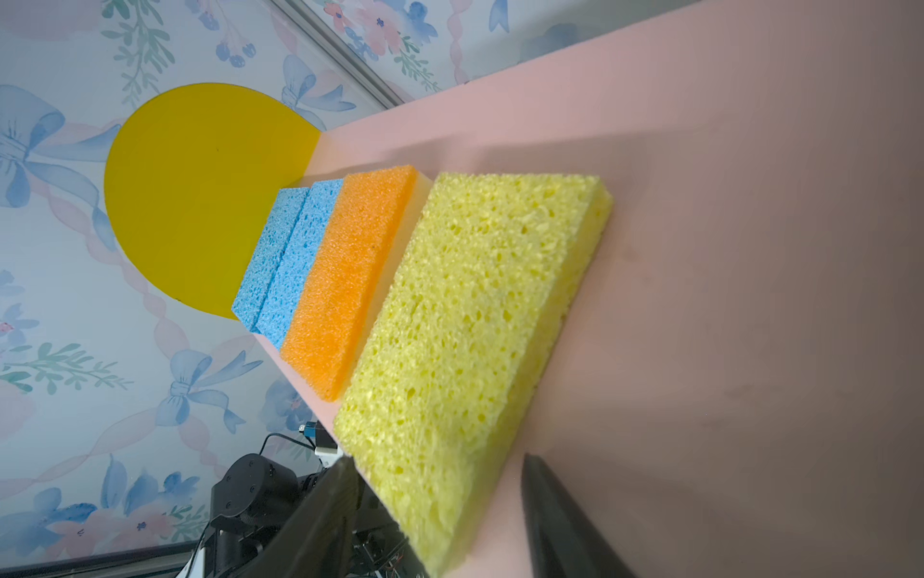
What is the longest measurement of the sponge @ (457, 352) in cm? Number only.
11.9
The sponge @ (457, 352) is how far from the camera in cm? Number only.
11.2
